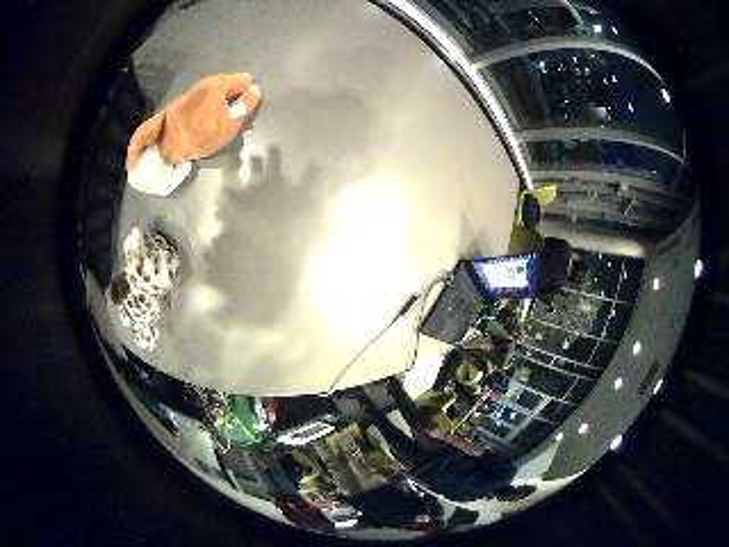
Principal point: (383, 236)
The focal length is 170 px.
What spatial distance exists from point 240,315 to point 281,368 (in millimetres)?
137

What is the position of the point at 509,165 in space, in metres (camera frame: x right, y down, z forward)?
(0.603, -0.311, 0.703)

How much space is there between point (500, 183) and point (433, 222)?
47.6 centimetres

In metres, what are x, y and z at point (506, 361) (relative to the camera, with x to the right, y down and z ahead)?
(0.941, 1.043, 0.932)

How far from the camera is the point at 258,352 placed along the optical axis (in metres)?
0.204

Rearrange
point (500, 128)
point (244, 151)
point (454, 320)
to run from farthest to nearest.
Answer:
point (500, 128)
point (454, 320)
point (244, 151)

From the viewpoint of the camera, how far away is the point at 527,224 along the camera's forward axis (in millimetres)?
1576

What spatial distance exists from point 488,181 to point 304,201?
24.47 inches

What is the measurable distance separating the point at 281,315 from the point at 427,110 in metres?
0.513

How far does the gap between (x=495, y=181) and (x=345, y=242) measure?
64.6 centimetres

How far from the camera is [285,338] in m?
0.234

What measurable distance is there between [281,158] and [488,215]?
675 mm

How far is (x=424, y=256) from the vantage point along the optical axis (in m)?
0.411

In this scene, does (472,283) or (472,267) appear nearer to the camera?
(472,267)

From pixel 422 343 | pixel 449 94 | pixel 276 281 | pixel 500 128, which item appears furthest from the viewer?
pixel 500 128

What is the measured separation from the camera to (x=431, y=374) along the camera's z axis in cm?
124.3

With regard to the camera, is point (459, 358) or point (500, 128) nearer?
point (500, 128)

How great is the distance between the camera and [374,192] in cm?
30.7

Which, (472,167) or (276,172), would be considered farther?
(472,167)

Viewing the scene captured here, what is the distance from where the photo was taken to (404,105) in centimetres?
31.5

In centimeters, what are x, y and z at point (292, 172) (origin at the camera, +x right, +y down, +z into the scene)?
(-13.6, -8.1, 22.1)

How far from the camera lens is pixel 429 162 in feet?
1.243

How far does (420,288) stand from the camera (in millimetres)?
417
